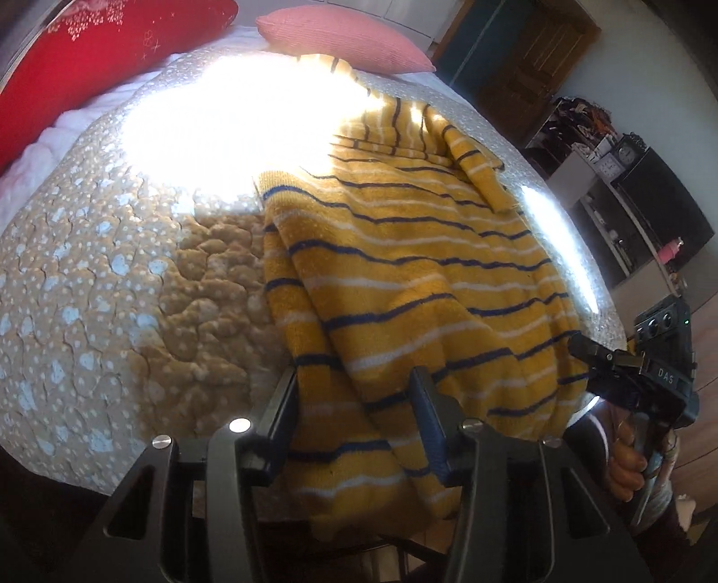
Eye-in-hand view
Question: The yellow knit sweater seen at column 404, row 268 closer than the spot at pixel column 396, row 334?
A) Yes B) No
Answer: B

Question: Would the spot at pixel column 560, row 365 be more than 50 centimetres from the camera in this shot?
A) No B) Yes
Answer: A

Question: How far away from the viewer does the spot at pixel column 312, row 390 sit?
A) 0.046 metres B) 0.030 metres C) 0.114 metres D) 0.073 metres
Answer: C

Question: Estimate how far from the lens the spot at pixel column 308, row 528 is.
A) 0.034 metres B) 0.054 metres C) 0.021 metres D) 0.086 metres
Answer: D

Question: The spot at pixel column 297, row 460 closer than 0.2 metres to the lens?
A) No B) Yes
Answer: B

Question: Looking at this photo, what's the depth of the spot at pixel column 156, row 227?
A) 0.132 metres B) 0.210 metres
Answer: A

